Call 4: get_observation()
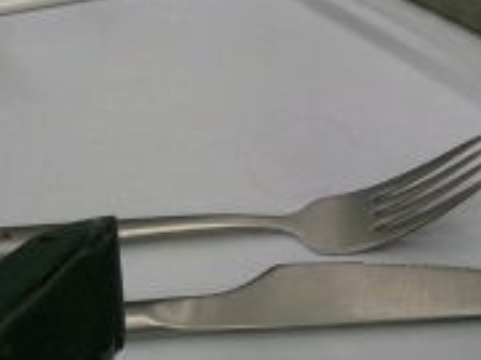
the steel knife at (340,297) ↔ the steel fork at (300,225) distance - 0.03 metres
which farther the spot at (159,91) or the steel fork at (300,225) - The spot at (159,91)
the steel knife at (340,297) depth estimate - 0.16 metres
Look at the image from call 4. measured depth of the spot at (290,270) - 0.17 metres
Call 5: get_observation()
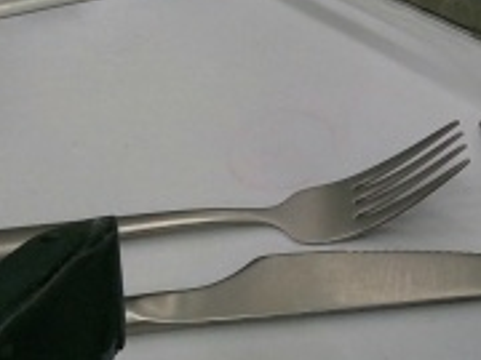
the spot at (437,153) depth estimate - 0.17 metres
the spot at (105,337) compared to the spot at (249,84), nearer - The spot at (105,337)
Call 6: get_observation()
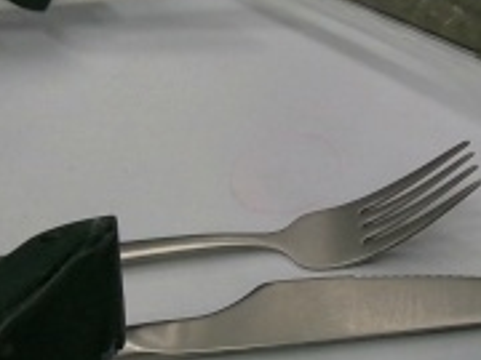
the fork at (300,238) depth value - 0.18 metres
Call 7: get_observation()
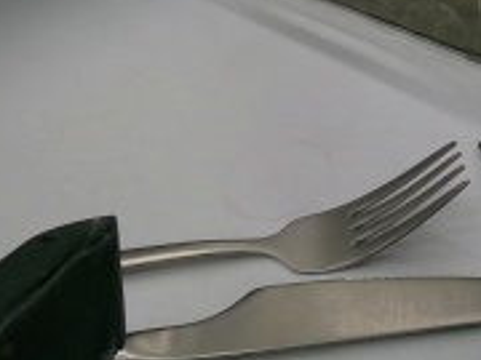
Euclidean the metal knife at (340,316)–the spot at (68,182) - 0.12 metres
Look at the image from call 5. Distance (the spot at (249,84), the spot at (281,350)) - 0.12 metres
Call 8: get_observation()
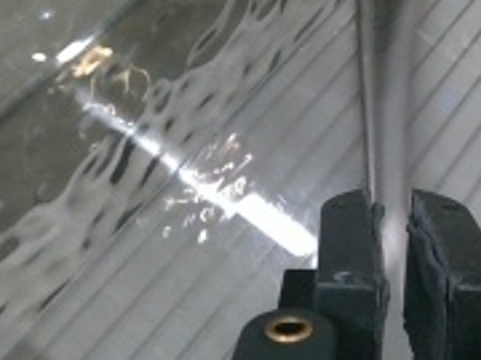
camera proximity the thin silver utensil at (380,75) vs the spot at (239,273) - The spot at (239,273)
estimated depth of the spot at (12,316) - 0.16 metres
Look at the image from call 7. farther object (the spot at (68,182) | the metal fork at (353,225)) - The spot at (68,182)
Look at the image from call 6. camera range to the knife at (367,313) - 0.15 metres
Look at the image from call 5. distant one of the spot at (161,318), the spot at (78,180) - The spot at (78,180)
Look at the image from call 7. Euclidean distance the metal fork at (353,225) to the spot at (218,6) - 0.17 metres
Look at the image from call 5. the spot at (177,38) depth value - 0.27 metres
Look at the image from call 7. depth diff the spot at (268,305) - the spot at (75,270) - 0.09 metres
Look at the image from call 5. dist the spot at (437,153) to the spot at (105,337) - 0.12 metres
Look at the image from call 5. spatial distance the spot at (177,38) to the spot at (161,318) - 0.14 metres
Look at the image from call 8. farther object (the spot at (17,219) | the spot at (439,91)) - The spot at (439,91)
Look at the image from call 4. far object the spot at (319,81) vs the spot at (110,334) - The spot at (319,81)
